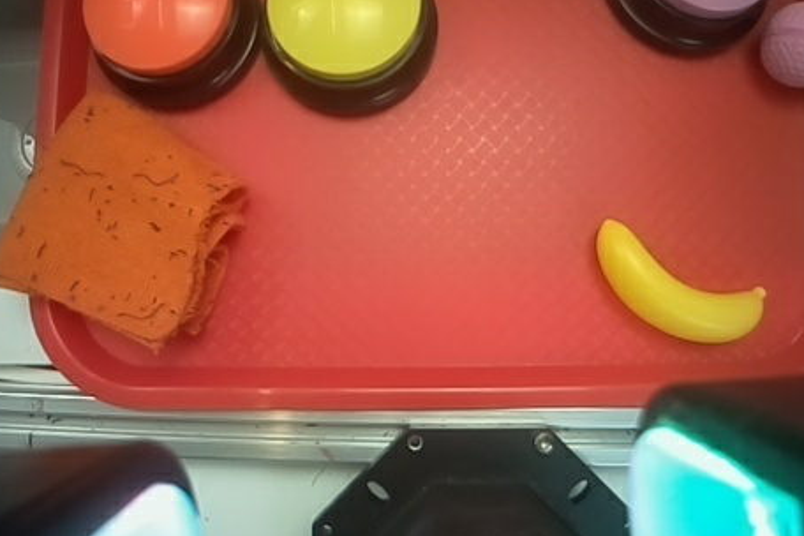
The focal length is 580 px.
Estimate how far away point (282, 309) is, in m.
0.308
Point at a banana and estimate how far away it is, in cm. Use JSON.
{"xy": [677, 291], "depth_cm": 29.9}
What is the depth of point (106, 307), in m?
0.272
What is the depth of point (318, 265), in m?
0.310
